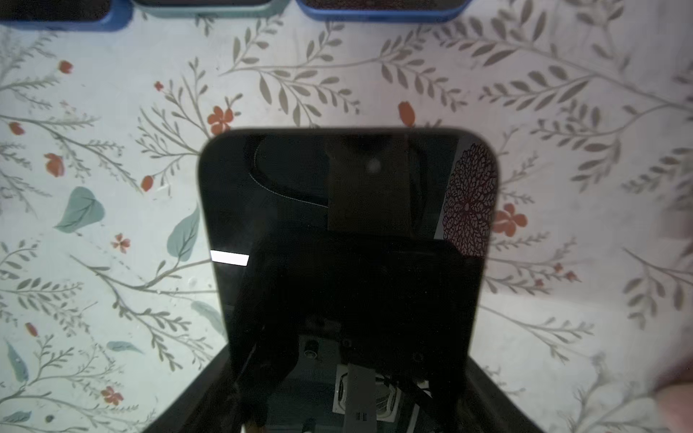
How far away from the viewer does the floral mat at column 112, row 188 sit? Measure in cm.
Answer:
12.6 centimeters.
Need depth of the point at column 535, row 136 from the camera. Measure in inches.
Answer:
4.0 inches.
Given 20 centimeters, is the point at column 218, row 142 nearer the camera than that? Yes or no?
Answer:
Yes.
